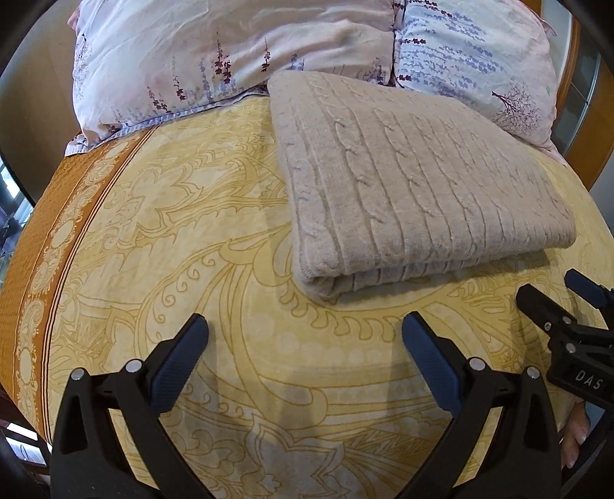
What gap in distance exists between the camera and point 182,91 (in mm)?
226

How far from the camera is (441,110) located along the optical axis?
0.15m

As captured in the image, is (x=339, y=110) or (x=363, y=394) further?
(x=339, y=110)

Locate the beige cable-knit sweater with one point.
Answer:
[418,184]

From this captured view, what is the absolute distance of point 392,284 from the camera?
0.13 metres

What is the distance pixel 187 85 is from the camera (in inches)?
8.67

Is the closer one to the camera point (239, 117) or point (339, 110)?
point (339, 110)

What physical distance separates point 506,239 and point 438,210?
5.4 cm

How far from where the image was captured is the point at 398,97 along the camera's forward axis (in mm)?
157

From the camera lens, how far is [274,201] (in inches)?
6.34

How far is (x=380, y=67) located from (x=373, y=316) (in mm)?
318

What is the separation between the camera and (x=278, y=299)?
12.2 cm

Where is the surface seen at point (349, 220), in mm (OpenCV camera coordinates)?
(18, -13, 96)

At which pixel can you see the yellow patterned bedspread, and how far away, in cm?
(215,245), 14.1 cm

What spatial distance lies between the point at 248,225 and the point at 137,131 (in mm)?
302

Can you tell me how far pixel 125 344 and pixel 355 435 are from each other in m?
0.14

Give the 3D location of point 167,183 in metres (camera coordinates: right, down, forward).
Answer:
(-0.122, -0.059, 0.178)

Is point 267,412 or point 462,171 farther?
point 462,171

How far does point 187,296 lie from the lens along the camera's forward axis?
0.400 ft
